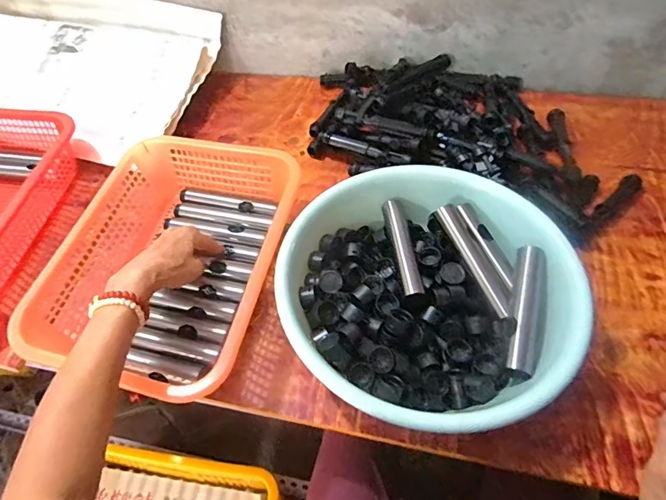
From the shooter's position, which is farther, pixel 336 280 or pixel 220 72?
pixel 220 72

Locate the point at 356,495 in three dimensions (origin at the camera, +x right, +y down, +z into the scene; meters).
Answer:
(0.027, 0.301, 0.566)

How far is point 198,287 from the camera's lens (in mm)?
527

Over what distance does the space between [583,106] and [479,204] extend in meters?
0.349

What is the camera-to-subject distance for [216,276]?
0.535 m

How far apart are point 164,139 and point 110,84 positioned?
20.9 centimetres

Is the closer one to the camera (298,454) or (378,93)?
(378,93)

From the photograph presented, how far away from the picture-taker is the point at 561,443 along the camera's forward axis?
47.8cm

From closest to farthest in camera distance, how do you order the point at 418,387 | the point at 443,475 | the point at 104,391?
the point at 104,391 < the point at 418,387 < the point at 443,475

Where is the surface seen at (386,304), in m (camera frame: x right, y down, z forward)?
(0.057, 0.060, 0.509)

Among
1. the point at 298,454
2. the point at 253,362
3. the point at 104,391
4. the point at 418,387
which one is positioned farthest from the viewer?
the point at 298,454

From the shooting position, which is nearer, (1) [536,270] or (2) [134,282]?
(2) [134,282]

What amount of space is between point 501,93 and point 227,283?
0.540 m

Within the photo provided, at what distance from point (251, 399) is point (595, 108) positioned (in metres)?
0.681

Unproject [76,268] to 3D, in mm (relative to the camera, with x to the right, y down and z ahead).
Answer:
(-314, 22, 531)

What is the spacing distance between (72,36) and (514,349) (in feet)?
2.796

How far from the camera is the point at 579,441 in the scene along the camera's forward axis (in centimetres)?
47.8

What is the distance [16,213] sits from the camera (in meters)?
0.584

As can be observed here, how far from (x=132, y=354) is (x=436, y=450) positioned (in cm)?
33.1

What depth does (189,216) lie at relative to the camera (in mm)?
624

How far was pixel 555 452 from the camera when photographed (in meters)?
0.475

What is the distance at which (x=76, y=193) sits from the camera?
0.679m

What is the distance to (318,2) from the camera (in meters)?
0.737
